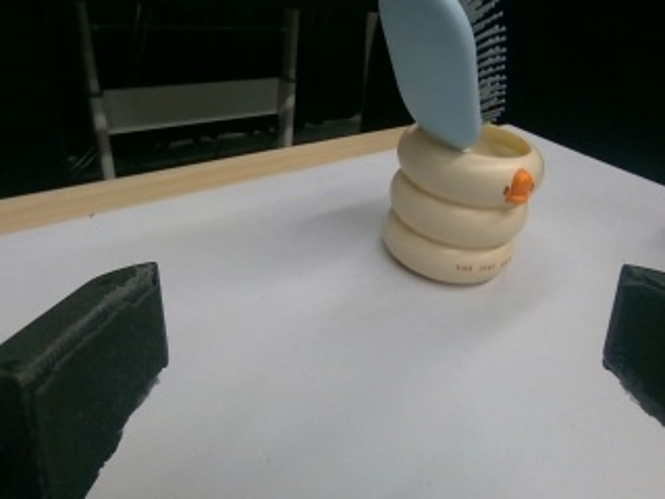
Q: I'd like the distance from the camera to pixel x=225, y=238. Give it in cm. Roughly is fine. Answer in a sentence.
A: The distance from the camera to pixel x=225, y=238 is 35 centimetres.
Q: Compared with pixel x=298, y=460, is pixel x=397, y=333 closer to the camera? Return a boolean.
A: False
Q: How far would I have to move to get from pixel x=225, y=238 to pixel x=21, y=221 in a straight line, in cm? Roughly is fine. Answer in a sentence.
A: distance from pixel x=225, y=238 to pixel x=21, y=221 is roughly 16 centimetres
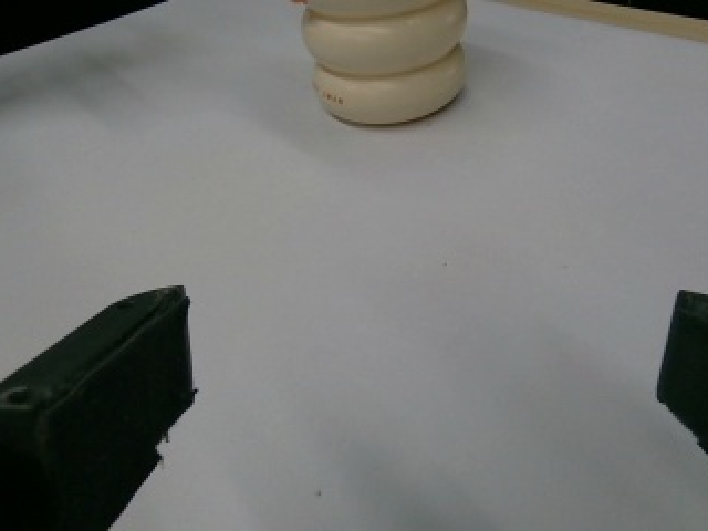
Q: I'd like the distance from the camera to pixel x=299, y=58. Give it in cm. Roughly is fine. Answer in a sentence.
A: The distance from the camera to pixel x=299, y=58 is 40 centimetres.
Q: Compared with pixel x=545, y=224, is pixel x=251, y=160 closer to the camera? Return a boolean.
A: False
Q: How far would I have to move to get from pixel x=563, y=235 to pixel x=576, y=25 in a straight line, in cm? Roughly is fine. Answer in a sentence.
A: distance from pixel x=563, y=235 to pixel x=576, y=25 is roughly 25 centimetres
